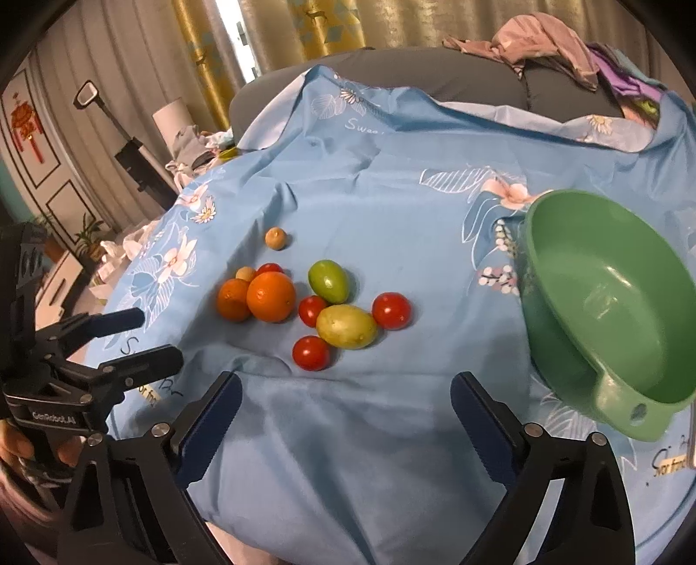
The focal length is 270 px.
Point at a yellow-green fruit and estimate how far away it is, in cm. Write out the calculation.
Location: (346, 326)
Edge pixels: (315, 327), (378, 327)
Span in pixels = 378 - 315 = 63 px
Actual span: about 4.7 cm
Distance = focal length * actual span / span in pixels = 270 * 4.7 / 63 = 20.1 cm
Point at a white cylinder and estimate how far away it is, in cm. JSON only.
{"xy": [172, 115], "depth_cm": 75.6}
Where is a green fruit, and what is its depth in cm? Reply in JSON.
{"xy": [329, 280], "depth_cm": 22.8}
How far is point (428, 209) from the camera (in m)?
0.294
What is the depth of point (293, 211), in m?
0.354
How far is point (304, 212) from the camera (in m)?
0.347
